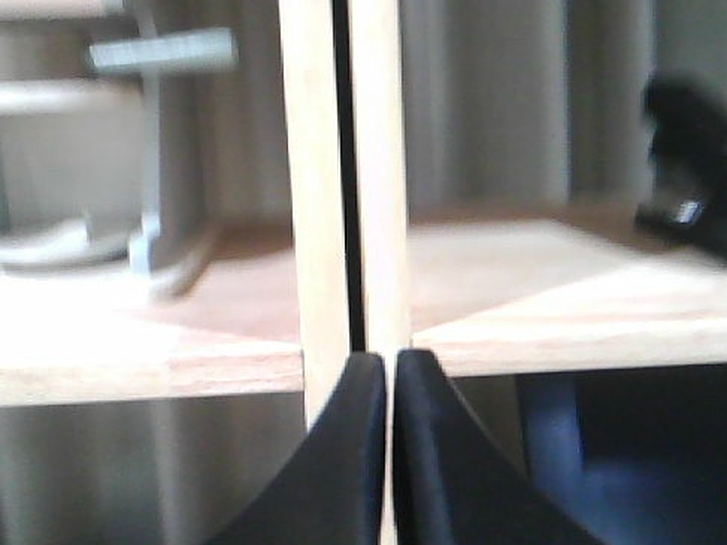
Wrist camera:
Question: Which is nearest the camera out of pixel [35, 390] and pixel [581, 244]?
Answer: Pixel [35, 390], I think.

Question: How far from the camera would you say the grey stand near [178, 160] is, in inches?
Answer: 17.3 inches or so.

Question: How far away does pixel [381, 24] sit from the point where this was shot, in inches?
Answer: 9.4 inches, roughly.

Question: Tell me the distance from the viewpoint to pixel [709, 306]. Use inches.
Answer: Estimated at 11.7 inches.

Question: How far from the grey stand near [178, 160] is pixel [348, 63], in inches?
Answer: approx 8.5 inches

